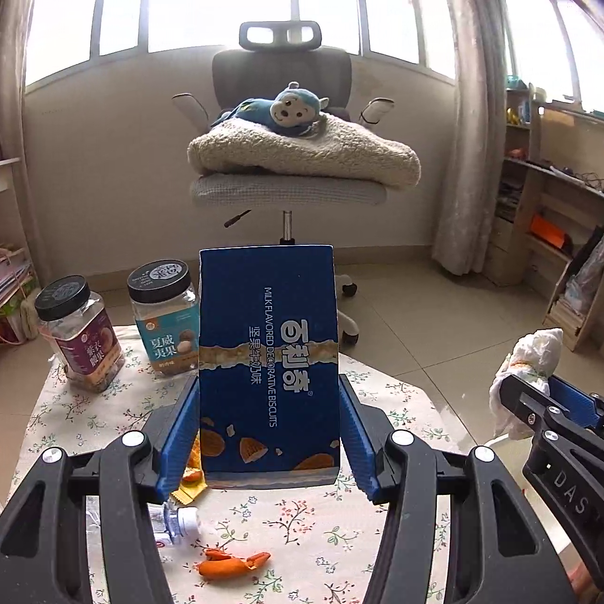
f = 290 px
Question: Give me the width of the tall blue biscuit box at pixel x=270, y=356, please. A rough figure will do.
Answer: 0.05 meters

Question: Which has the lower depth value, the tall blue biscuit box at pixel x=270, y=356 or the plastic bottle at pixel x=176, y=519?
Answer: The tall blue biscuit box, by the look of it.

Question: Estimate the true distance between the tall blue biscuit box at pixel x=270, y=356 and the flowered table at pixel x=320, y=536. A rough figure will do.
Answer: Roughly 0.25 meters.

